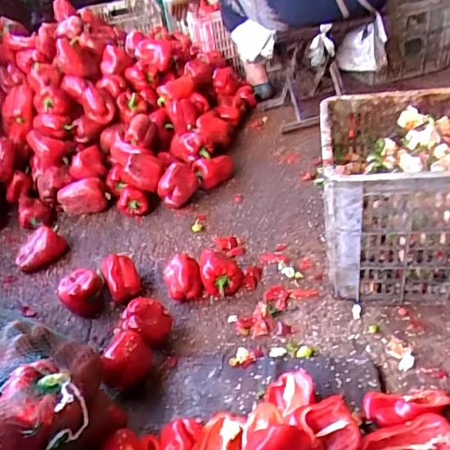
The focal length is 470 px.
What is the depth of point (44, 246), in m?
1.144
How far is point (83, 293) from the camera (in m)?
0.972
